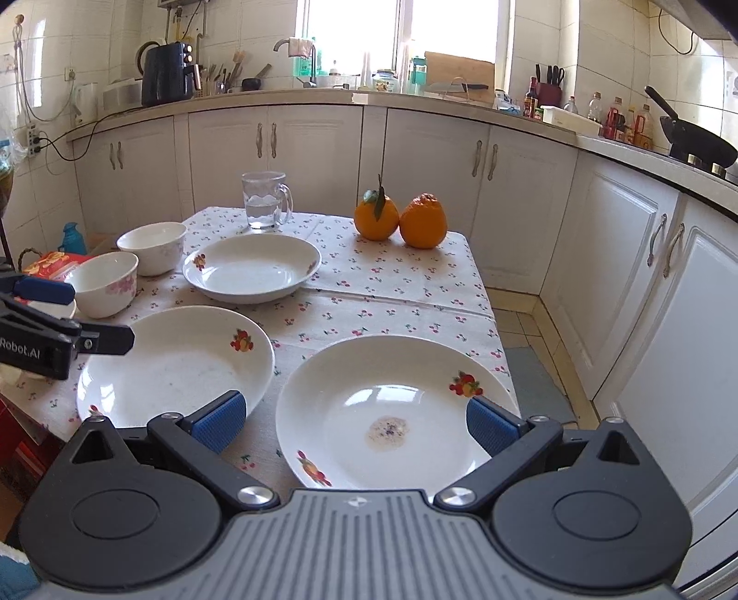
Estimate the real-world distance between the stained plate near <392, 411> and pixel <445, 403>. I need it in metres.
0.048 m
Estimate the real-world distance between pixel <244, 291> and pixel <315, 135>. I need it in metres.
1.006 m
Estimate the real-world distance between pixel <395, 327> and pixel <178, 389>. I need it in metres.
0.237 m
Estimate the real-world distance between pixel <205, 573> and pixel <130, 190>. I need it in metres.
1.875 m
